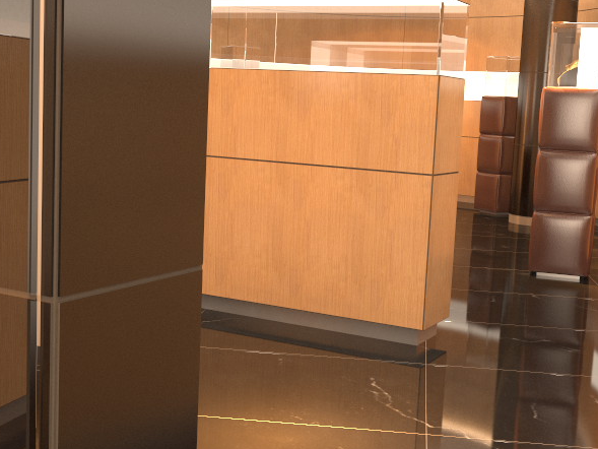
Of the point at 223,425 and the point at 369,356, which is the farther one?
the point at 369,356

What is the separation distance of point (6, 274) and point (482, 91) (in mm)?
11640

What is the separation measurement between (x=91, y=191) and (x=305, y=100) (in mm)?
3576

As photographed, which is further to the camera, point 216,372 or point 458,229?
point 458,229

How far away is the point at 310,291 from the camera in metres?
5.09

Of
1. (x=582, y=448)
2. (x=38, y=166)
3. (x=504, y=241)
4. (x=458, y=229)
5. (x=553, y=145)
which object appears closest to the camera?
(x=38, y=166)

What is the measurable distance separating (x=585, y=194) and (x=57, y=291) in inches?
239

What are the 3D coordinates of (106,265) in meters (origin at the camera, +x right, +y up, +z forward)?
(-0.33, -0.07, 1.54)

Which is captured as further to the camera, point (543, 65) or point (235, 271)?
point (543, 65)

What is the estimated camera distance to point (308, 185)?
16.5ft

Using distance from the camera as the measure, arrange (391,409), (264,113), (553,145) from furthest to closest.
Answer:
(553,145) → (264,113) → (391,409)

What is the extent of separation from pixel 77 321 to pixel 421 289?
3418 millimetres

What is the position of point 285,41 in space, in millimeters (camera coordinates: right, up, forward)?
(-73, 1022, 5022)

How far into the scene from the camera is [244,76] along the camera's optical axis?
17.0 feet

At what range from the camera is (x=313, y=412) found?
3.74 m

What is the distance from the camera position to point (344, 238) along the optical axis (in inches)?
195

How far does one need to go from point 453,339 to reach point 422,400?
1129 mm

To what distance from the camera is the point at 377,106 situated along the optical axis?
4785 millimetres

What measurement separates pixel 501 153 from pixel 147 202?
10015 millimetres

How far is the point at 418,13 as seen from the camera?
4626 millimetres

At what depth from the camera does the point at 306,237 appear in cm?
507

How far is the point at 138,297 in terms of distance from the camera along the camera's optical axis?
64.1 inches

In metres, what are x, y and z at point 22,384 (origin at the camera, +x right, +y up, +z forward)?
(-0.43, -0.25, 1.43)
